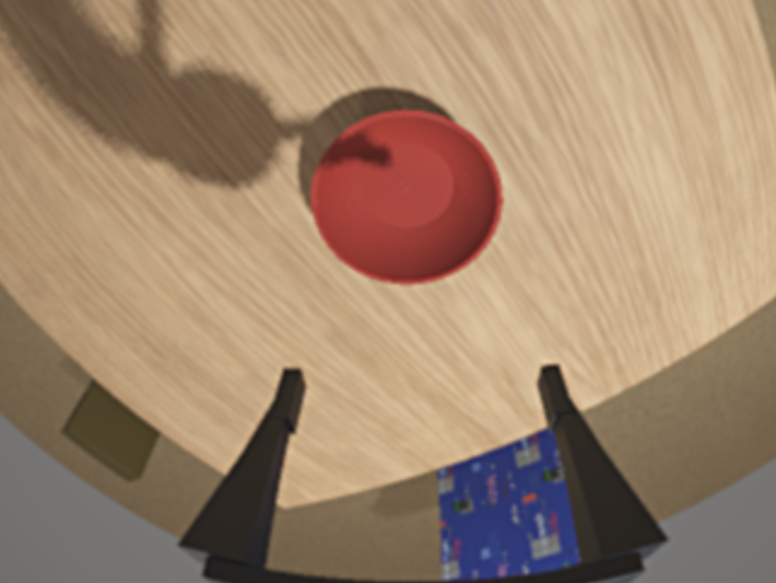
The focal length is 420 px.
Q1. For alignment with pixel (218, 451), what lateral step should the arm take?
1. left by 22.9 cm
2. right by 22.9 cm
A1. 1

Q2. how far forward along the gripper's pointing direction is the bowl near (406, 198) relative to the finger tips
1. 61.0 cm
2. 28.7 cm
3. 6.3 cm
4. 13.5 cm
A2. 4

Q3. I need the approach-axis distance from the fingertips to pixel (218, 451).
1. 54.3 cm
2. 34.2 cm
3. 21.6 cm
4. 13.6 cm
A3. 4

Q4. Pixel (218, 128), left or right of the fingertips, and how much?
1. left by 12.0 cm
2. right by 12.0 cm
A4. 1

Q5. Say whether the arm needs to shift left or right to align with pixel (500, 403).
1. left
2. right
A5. 2

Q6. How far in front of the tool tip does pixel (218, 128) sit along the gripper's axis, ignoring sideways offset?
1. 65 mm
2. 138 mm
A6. 2

